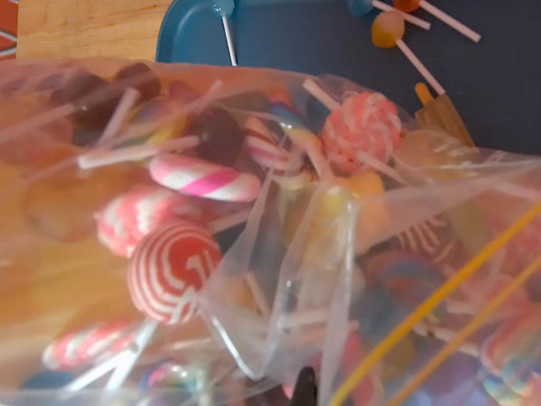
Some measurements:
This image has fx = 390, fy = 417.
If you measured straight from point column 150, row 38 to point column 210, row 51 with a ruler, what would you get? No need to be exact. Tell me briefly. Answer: 9 cm
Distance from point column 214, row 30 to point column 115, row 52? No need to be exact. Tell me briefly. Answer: Approximately 15 cm.
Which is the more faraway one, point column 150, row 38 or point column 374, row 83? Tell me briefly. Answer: That would be point column 150, row 38.
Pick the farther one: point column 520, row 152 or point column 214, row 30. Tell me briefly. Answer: That would be point column 214, row 30.
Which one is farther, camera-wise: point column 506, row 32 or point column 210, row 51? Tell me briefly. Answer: Point column 210, row 51 is more distant.
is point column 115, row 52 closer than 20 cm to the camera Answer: no
